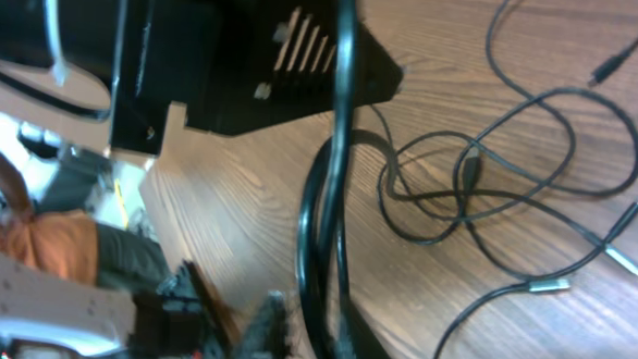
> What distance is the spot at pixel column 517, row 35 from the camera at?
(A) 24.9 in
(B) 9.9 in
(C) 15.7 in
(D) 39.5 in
(C)
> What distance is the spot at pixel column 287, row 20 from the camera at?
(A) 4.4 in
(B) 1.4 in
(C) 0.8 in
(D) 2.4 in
(A)
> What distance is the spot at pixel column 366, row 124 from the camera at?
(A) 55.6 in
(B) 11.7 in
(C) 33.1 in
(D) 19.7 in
(D)
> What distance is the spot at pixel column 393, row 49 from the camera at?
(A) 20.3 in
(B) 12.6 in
(A)
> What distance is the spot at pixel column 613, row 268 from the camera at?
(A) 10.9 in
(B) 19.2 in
(A)
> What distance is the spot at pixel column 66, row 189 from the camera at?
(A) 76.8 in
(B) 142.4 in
(B)
